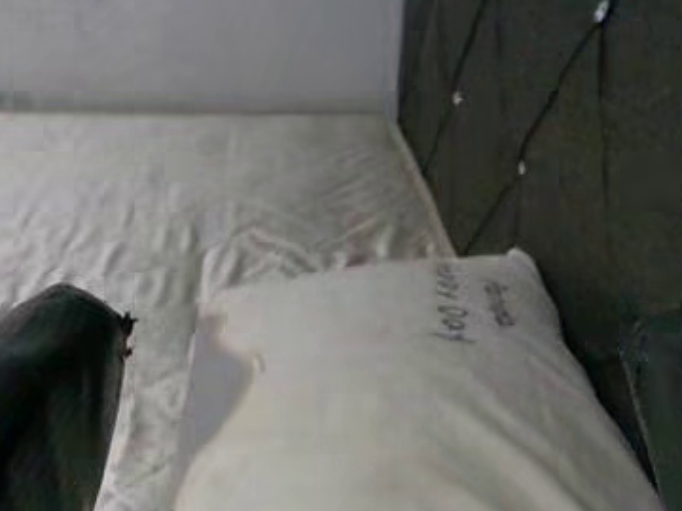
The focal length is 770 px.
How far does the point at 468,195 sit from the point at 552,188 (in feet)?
0.883

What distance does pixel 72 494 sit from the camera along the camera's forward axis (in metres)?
0.083

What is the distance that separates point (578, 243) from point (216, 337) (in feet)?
0.996

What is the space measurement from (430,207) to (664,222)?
0.624 m

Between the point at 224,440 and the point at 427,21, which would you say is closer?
the point at 224,440

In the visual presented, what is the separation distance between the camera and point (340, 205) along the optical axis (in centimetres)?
111.7

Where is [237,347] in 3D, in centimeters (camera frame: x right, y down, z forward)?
(-7.9, 7.1, 58.7)

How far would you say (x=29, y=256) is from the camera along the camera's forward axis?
960 mm

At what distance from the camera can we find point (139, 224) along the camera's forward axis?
3.442ft

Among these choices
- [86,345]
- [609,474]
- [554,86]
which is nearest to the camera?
[86,345]

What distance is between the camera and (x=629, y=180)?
55.2 centimetres

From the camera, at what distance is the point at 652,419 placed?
9.8 centimetres

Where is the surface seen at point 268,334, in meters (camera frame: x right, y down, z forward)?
(-0.056, 0.060, 0.587)

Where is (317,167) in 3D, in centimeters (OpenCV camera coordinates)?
(-3.8, -13.8, 123.5)

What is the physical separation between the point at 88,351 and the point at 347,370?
17.03 inches

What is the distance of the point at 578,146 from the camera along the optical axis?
634mm

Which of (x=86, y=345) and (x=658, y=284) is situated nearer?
(x=86, y=345)

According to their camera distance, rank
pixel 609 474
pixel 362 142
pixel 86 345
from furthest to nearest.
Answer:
1. pixel 362 142
2. pixel 609 474
3. pixel 86 345

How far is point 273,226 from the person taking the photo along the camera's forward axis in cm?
105.8

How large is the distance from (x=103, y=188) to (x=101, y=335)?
1104mm

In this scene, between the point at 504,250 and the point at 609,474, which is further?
the point at 504,250

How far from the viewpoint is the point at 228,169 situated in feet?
4.000

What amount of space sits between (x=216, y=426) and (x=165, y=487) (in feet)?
0.561
